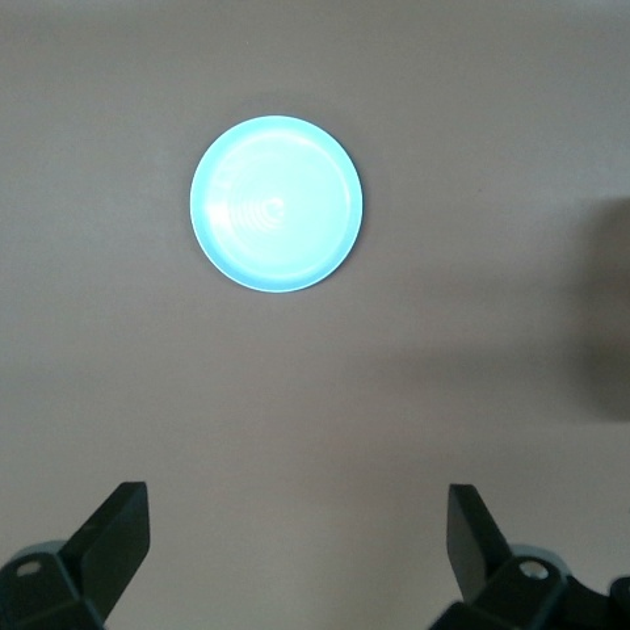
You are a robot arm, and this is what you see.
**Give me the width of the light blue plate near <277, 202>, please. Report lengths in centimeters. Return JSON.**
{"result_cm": 18.5}

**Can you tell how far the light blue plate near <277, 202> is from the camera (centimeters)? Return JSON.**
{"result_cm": 55.8}

